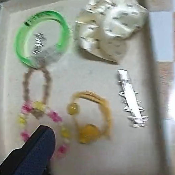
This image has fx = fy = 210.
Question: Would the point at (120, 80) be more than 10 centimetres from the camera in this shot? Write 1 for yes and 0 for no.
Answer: 1

